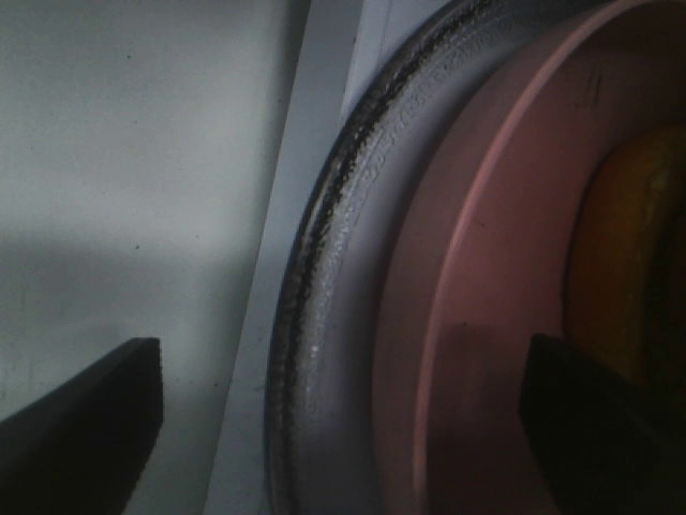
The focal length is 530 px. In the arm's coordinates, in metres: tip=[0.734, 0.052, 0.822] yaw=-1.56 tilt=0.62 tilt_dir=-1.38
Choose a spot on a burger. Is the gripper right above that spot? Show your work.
Burger: pixel (627, 268)
Where the gripper would land: (221, 290)
Offset right in the picture ≈ 0.099 m
Offset up in the picture ≈ 0.011 m
Picture right, in the arm's axes = (cos(yaw), sin(yaw)) = (cos(-1.56), sin(-1.56)) = (0.011, -1.000)
Picture up, in the arm's axes = (-sin(yaw), cos(yaw)) = (1.000, 0.011)
Move = offset right × picture right + offset up × picture up = 0.099 × (0.011, -1.000) + 0.011 × (1.000, 0.011) = (0.012, -0.099) m
Goal = tip + move = (0.734, 0.052) + (0.012, -0.099) = (0.746, -0.047) m
Length of the move = √(0.012² + (-0.099)²) = 0.100 m
Lined up (within 0.02 m)? 0.100 ≥ 0.02, so no
